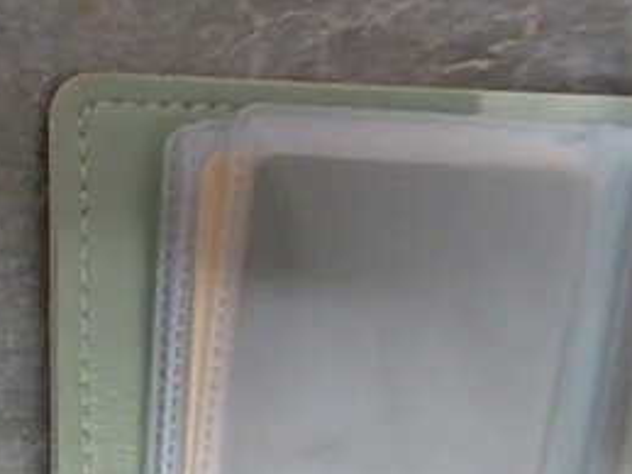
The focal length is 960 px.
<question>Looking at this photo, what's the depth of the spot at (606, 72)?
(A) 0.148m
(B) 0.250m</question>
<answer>A</answer>
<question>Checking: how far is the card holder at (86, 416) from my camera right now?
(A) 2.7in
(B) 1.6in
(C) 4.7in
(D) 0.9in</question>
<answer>C</answer>
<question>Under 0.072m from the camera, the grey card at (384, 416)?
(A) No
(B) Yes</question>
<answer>A</answer>
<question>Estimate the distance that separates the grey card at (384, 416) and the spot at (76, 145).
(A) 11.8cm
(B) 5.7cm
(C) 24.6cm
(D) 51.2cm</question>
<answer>B</answer>
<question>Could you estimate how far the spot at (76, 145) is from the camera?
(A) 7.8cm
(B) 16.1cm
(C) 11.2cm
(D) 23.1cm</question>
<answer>C</answer>
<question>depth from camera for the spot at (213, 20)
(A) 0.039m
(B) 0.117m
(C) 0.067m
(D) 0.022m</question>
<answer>B</answer>
